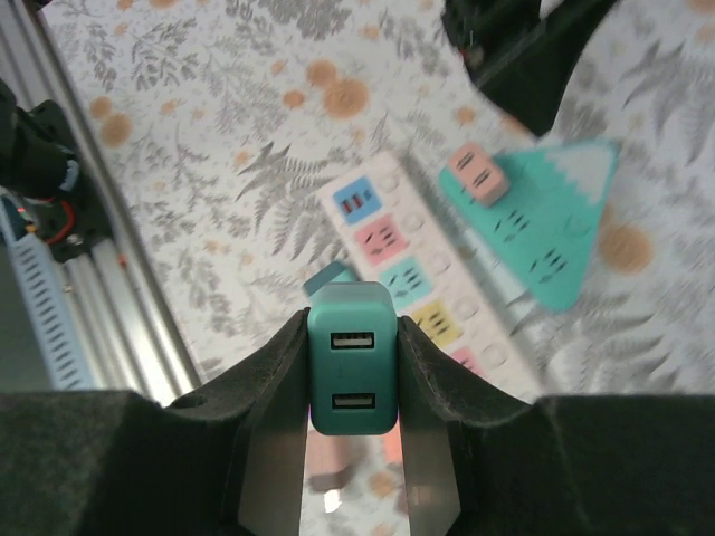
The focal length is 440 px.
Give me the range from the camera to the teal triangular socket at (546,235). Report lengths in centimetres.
33.9
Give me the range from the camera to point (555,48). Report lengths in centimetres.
25.5
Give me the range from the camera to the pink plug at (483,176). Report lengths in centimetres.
31.5
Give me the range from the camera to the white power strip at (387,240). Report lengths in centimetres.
37.0
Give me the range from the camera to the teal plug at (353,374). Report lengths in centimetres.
12.3
